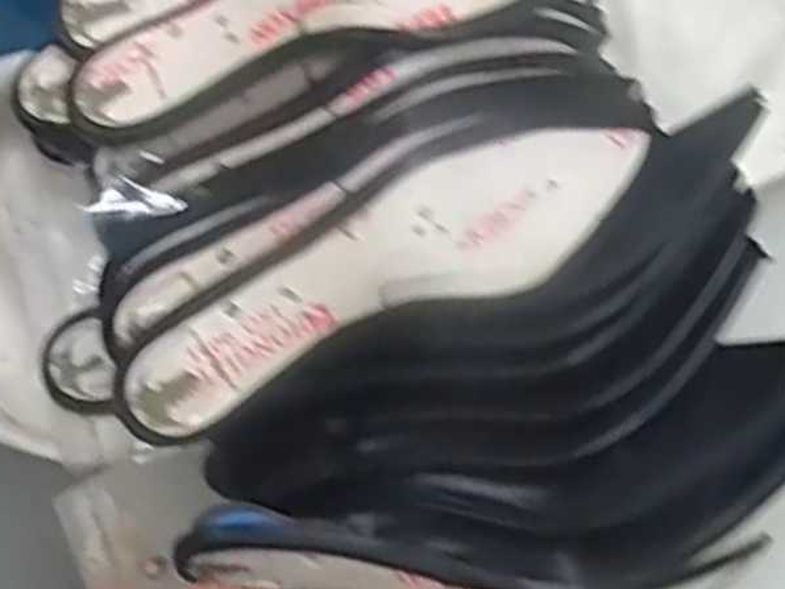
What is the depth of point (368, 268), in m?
0.378
